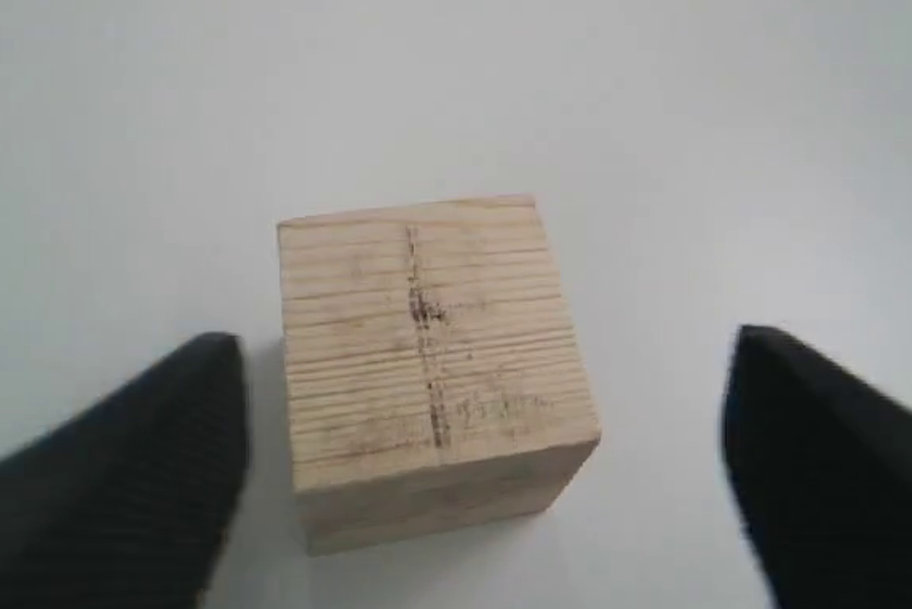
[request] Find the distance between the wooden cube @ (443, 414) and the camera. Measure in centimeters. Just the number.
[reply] 20.9
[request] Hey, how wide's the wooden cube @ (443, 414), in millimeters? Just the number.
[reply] 80
